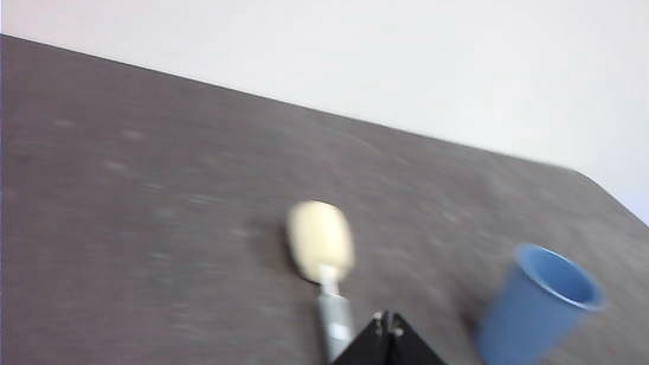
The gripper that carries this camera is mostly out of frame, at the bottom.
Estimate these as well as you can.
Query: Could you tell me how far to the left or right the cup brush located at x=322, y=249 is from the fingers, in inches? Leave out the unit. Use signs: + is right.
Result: -2.3
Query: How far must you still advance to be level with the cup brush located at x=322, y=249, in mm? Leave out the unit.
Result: 338
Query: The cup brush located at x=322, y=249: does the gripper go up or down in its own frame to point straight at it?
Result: down
